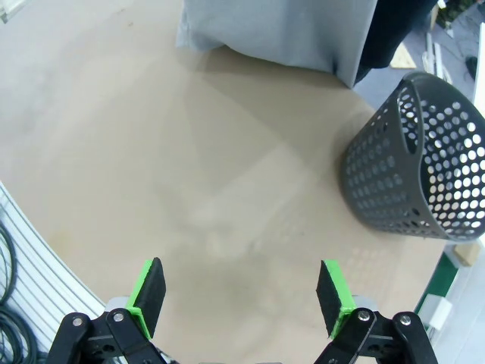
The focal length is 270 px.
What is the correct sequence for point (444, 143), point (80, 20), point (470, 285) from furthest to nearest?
point (470, 285) > point (80, 20) > point (444, 143)

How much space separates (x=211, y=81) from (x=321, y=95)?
205mm

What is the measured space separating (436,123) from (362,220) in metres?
0.210

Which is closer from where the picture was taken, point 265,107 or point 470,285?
point 265,107

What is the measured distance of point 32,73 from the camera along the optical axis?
15.91 inches

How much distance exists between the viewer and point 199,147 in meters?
0.425

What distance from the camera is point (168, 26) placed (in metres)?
0.464

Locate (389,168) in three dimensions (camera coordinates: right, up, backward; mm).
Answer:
(171, 25, -289)

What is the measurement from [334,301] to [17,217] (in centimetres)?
49.9

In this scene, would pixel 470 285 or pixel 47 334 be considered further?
pixel 470 285

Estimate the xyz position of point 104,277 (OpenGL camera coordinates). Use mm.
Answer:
(-210, -134, -365)

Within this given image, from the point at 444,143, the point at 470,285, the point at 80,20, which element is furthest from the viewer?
the point at 470,285

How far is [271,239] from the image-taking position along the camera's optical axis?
1.364 feet

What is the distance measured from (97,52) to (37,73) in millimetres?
141

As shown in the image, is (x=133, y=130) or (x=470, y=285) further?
(x=470, y=285)

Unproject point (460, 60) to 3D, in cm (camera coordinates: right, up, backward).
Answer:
(201.2, 119.5, -173.2)

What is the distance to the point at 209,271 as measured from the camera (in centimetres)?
39.2

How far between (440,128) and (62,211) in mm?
616

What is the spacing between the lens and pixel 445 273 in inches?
43.02

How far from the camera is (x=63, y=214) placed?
0.371 m

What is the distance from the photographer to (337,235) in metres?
0.434

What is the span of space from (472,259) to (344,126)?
48.50 inches

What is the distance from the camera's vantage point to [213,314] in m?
0.381
